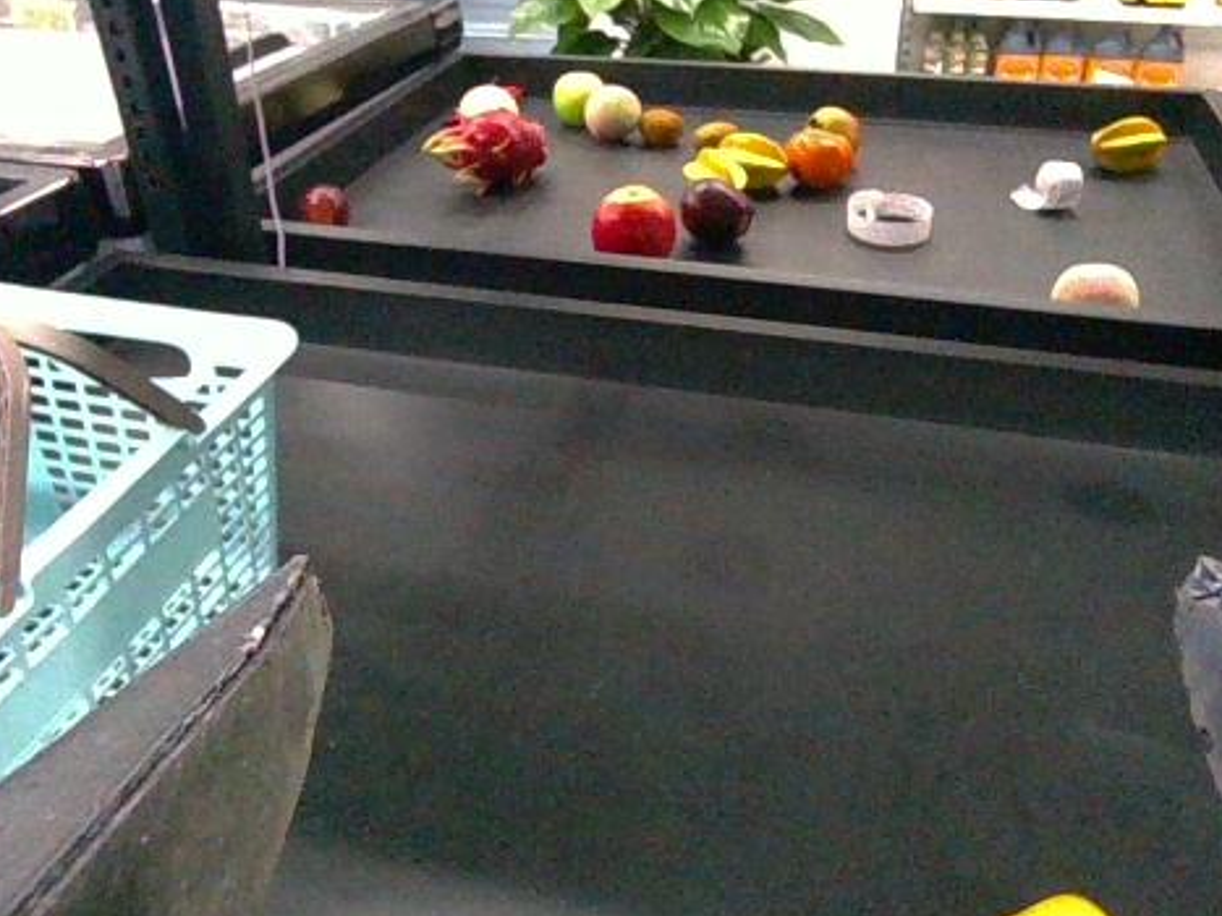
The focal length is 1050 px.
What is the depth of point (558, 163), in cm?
142.0
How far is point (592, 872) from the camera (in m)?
0.548
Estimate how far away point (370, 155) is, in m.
1.403
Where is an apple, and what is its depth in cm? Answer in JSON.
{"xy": [631, 223], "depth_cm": 114.7}
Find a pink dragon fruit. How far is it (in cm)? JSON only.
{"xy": [493, 150], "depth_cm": 131.5}
